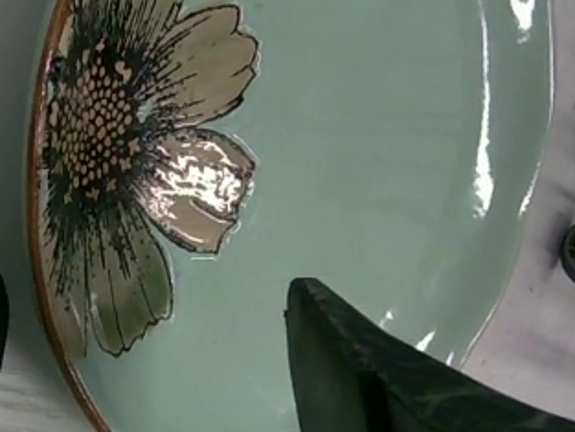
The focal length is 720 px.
Operator: is the camera less than 0.1 metres away from pixel x=546, y=26
(Y/N)
Robot: N
Operator: What depth does the camera see pixel x=63, y=197 at? Measure in metres.
Robot: 0.132 metres
Operator: how far pixel x=491, y=113 from pixel x=133, y=247
Measure in metres.
Robot: 0.165 metres
Operator: What distance is pixel x=234, y=111 from the camera at? Measure in metres.
Robot: 0.182 metres
Operator: Which is closer: pixel x=133, y=247, pixel x=491, y=113?
Robot: pixel x=133, y=247
